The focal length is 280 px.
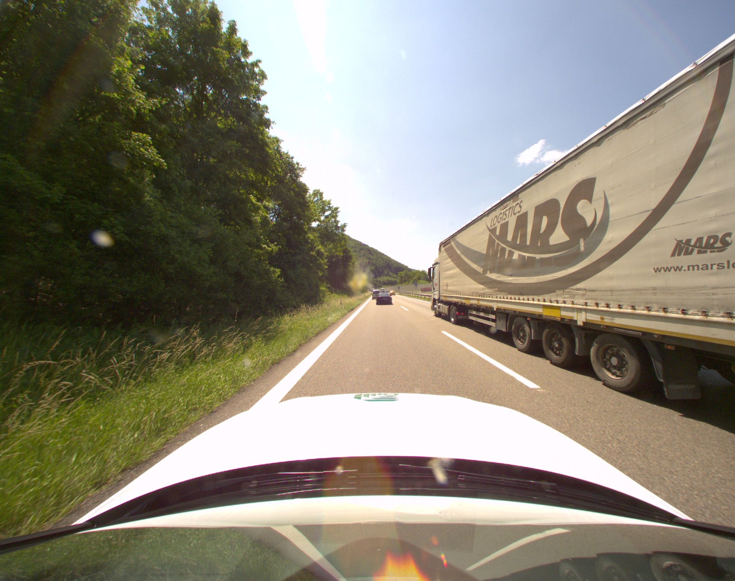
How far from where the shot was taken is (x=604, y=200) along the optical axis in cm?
417

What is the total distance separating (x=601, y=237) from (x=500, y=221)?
138 inches

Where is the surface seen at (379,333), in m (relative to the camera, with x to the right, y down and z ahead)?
(0.25, 1.60, 9.98)

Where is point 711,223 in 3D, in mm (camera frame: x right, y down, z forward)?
(3508, -672, 2843)

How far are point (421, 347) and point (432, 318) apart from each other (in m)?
7.85

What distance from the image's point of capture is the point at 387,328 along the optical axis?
11.3 m

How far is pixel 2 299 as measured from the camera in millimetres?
5347

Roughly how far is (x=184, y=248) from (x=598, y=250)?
28.5 ft

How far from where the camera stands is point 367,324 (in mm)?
13009

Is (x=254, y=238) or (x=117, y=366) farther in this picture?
(x=254, y=238)

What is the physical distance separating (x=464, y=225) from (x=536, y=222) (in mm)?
4585

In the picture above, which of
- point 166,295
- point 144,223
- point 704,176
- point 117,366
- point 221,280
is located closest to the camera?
point 704,176

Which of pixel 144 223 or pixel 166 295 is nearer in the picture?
pixel 144 223

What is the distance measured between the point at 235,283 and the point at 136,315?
343cm

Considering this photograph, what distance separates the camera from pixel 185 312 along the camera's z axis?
8702mm

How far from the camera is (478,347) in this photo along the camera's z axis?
7.26m

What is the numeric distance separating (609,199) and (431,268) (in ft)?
41.2

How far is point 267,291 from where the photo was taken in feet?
51.5

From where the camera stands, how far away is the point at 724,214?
274 centimetres

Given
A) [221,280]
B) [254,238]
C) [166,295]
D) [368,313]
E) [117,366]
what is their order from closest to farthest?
[117,366], [166,295], [221,280], [254,238], [368,313]

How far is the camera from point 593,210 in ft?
14.3

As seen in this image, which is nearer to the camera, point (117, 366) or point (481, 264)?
point (117, 366)

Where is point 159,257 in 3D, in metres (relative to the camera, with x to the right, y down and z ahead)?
(-5.32, -0.78, 6.86)
